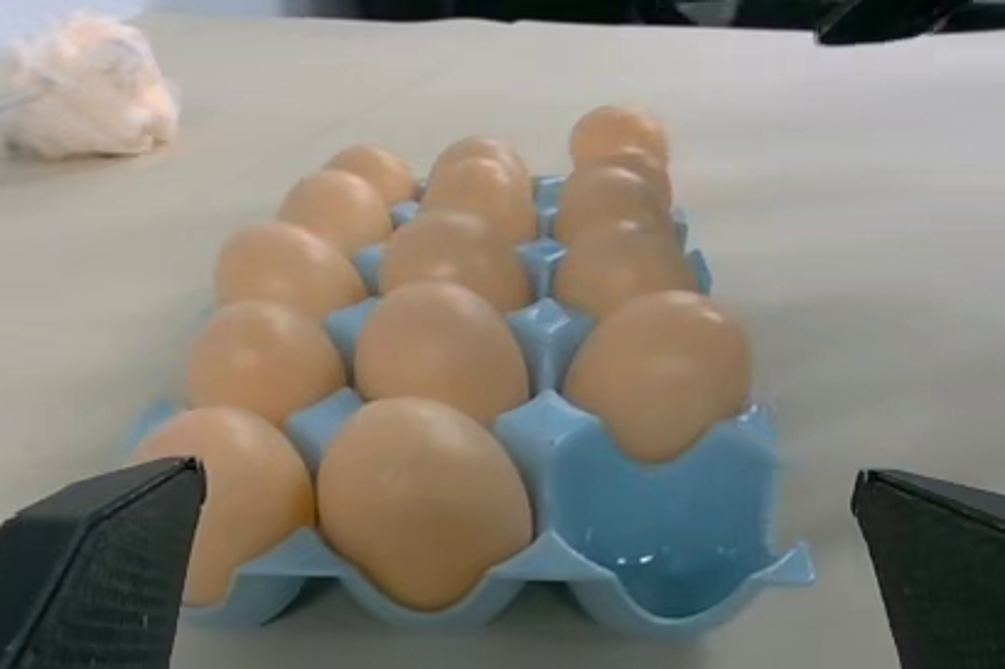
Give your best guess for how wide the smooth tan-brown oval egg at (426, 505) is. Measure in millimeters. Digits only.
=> 33
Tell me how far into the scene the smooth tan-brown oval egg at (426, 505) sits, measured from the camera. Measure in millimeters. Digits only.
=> 151
